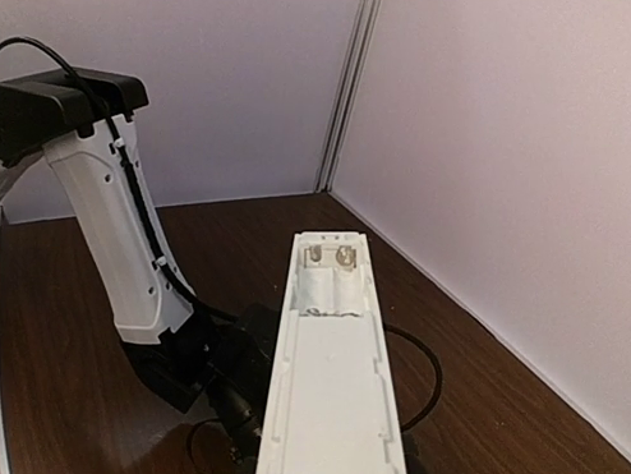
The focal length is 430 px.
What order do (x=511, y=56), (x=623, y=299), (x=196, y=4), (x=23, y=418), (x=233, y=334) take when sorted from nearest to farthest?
(x=233, y=334)
(x=23, y=418)
(x=623, y=299)
(x=511, y=56)
(x=196, y=4)

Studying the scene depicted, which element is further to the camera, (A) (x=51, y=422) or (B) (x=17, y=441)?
(A) (x=51, y=422)

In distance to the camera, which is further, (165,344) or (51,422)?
(51,422)

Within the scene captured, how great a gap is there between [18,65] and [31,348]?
0.446 meters

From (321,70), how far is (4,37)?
0.634 m

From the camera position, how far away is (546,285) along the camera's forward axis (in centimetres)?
61.9

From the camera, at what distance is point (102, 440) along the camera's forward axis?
1.218 feet

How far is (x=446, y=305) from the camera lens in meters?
0.720

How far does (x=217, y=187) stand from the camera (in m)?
0.906

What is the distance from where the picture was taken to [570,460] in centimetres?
46.2

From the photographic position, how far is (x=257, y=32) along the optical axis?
76.3 centimetres

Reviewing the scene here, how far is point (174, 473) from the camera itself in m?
0.365

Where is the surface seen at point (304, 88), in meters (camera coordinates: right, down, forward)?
(-0.024, -0.319, 0.899)

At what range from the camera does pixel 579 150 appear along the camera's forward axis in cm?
55.1

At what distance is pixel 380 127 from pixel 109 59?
554 mm

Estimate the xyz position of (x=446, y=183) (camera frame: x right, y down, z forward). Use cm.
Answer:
(24.0, -9.9, 76.8)

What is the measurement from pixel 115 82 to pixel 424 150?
0.628 m

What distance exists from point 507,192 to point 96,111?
0.613 metres

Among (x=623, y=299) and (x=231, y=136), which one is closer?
(x=623, y=299)

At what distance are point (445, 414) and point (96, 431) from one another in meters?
0.414

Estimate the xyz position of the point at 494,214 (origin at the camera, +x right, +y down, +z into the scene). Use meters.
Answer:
(0.302, -0.039, 0.687)

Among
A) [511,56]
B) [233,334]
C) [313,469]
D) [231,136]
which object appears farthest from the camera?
[231,136]

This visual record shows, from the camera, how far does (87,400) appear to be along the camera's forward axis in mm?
405
